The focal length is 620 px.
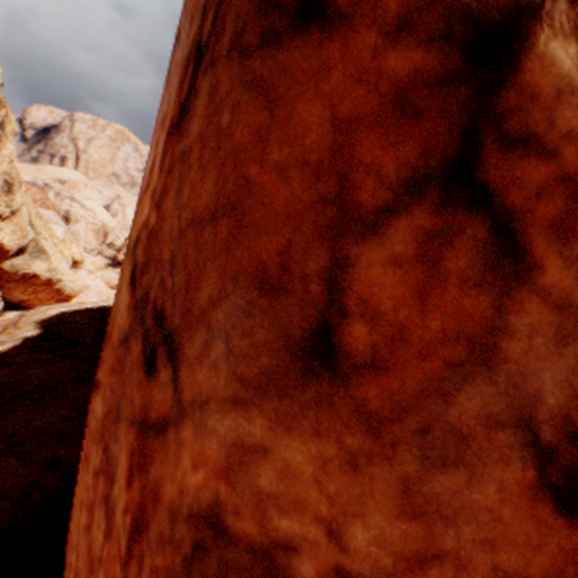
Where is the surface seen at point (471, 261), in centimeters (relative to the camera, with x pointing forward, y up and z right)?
(205, 9, 63)

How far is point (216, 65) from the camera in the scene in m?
2.90

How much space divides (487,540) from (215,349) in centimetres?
137

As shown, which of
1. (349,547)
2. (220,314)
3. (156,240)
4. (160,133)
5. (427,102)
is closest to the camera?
(427,102)

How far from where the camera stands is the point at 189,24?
3.66 metres

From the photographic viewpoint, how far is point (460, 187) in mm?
2063

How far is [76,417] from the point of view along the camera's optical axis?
43.4 feet

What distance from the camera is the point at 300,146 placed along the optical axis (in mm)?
2488

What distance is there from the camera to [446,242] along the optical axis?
2095mm

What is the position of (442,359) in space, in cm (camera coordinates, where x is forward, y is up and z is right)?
(212, -25, 55)

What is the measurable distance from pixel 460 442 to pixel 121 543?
8.44 ft

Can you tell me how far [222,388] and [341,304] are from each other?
71cm

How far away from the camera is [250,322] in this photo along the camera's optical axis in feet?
8.71

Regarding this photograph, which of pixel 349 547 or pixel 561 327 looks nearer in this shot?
pixel 561 327

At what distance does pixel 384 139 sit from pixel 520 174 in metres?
0.53

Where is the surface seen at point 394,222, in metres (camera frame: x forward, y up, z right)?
(2.23, 0.24, 0.39)

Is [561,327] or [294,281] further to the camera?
[294,281]

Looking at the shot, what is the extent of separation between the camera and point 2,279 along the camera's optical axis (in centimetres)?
5694

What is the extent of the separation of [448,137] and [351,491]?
4.44 ft

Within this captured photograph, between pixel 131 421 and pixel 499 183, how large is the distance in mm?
2672

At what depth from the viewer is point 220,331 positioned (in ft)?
9.05

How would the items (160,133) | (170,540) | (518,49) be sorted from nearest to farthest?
(518,49) → (170,540) → (160,133)

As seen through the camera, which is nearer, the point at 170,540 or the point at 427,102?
the point at 427,102
